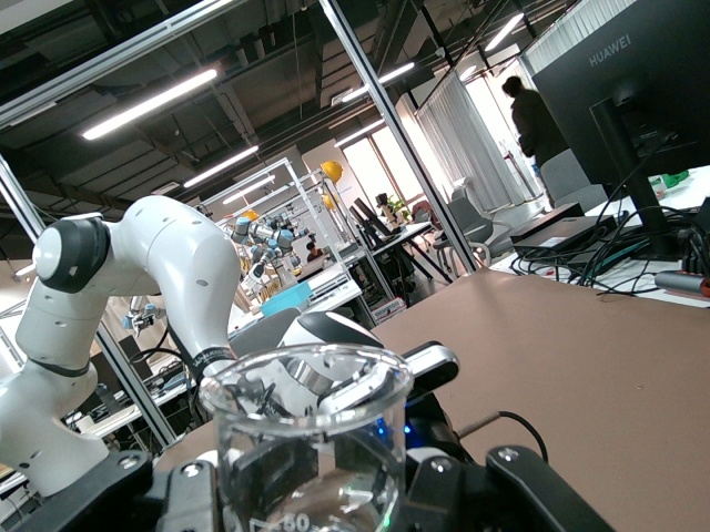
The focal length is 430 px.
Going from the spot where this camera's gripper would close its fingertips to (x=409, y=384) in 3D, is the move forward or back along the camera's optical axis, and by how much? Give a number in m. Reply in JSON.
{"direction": "back", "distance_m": 0.052}

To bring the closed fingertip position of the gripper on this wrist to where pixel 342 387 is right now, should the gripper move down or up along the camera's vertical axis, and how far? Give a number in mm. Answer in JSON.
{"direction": "up", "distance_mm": 23}

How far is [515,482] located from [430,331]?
104.7 cm

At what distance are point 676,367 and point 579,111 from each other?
660 mm

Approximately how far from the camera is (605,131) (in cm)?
82.6

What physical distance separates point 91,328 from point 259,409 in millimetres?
705

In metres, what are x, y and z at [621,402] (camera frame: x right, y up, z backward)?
(0.319, -0.163, -0.514)

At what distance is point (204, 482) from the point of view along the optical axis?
107mm

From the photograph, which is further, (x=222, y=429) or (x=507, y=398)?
(x=507, y=398)

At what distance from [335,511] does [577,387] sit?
1.948 ft

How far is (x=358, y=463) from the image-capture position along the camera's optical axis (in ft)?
0.323

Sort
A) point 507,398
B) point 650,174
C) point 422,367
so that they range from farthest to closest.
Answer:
1. point 650,174
2. point 507,398
3. point 422,367

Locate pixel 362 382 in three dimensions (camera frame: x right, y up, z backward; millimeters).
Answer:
(1, -34, -128)

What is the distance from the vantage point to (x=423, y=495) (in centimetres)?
10.5

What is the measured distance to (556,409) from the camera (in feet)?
1.864

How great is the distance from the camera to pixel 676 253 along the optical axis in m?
0.807

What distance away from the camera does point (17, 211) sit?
1.316m

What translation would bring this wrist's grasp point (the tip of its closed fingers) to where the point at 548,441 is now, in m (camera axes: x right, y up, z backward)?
(0.243, -0.152, -0.354)

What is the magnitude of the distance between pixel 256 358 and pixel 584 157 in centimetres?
112.7

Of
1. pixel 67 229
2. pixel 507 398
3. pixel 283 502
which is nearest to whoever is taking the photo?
pixel 283 502

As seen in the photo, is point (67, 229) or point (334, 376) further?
point (67, 229)

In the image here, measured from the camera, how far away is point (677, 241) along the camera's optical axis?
2.642 feet

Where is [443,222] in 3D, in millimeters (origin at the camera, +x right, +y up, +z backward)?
(283, 151, -1422)

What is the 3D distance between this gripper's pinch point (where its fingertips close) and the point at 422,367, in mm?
173

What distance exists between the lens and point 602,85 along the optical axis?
2.828 ft

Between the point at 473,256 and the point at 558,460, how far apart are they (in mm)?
1008

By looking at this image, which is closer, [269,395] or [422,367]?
[269,395]
